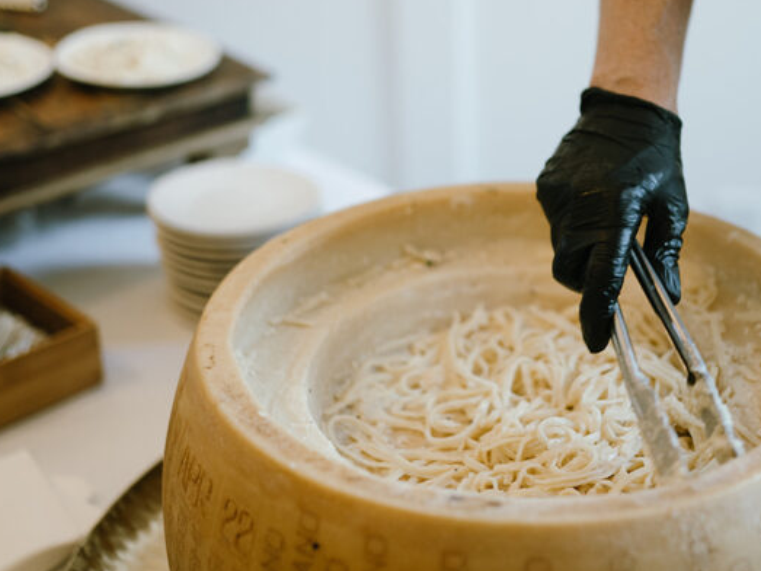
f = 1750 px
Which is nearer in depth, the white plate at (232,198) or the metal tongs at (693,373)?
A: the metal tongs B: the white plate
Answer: A
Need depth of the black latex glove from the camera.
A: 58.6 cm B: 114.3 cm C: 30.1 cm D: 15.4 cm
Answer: B
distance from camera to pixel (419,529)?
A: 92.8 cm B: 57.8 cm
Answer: A
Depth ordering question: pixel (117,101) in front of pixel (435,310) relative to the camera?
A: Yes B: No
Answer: B
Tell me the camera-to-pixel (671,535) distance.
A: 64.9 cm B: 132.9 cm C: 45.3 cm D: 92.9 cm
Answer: D
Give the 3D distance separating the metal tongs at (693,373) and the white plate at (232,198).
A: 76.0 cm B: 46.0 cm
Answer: A
